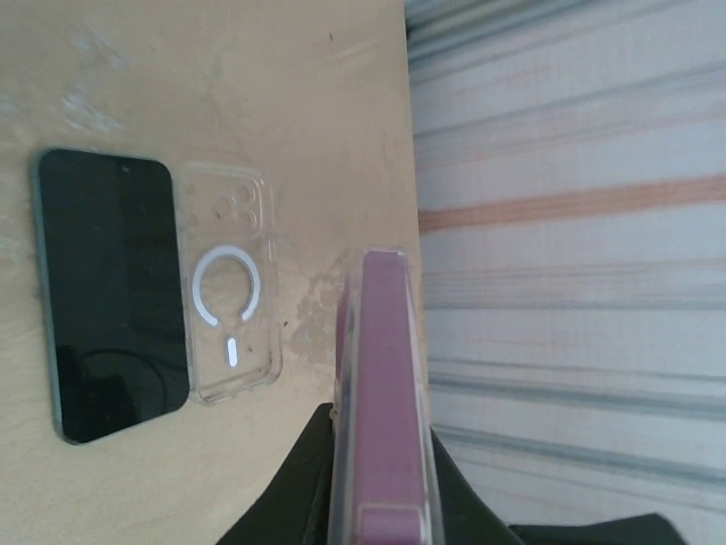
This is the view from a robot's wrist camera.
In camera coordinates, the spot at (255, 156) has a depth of 32.9 cm.
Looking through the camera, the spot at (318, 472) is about 6.6 cm away.
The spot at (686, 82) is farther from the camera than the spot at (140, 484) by 19.9 cm.
